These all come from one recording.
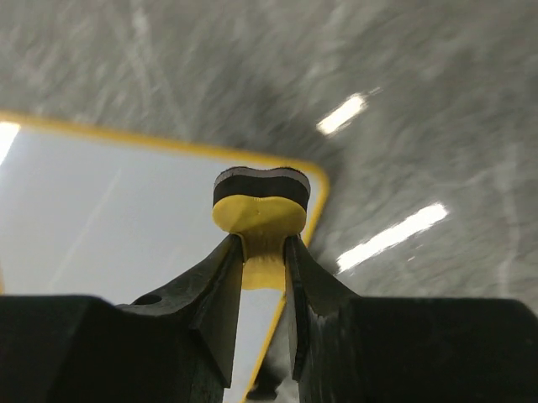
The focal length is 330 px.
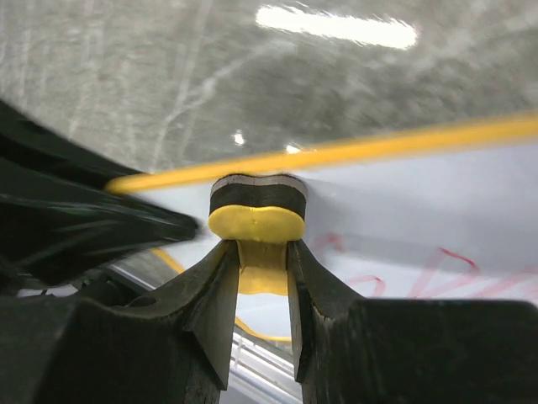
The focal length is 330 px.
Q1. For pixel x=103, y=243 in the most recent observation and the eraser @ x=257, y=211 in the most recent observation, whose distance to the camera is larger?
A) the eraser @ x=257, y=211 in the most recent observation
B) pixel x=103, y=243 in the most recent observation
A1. B

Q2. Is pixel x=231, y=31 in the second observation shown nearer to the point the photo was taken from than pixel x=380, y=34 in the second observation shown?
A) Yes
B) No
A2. B

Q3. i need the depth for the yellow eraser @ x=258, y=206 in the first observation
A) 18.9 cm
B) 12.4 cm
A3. B

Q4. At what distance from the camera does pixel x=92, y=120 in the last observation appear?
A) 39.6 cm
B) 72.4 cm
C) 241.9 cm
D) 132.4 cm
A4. A

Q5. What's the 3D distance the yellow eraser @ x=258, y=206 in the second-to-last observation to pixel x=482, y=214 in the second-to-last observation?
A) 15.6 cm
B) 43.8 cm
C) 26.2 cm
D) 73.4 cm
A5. A

